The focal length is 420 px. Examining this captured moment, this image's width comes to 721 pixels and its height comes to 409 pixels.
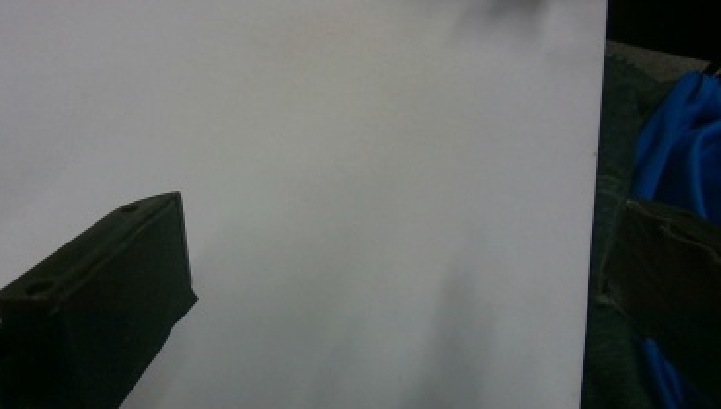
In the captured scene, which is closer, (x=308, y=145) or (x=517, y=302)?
(x=517, y=302)

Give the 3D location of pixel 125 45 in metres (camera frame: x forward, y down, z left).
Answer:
(0.254, -0.098, 0.144)

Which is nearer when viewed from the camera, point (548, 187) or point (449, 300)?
point (449, 300)

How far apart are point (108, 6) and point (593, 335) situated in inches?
13.37

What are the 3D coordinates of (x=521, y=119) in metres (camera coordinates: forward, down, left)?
(0.234, -0.047, -0.089)

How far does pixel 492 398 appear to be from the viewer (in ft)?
0.476

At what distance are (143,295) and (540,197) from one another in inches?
7.01

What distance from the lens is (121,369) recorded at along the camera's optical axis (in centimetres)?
6.8

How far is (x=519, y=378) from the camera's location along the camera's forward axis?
0.491 feet

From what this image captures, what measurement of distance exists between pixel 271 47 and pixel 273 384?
7.88 inches

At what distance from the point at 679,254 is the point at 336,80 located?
0.667 ft

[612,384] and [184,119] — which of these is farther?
[184,119]

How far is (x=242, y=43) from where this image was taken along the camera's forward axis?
26.3 cm

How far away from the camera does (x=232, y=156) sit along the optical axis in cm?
20.4

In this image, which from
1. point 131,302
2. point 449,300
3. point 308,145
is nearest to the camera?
point 131,302

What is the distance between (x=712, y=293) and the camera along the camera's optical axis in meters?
0.065

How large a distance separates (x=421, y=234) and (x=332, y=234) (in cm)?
3.9

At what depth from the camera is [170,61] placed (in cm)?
24.7

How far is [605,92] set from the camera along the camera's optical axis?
0.270 meters

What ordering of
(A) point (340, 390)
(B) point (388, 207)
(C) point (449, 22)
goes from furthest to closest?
(C) point (449, 22) → (B) point (388, 207) → (A) point (340, 390)

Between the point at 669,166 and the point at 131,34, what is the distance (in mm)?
328

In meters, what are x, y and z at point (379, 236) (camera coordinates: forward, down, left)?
(0.182, 0.014, -0.008)

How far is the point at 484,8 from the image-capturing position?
0.307 meters
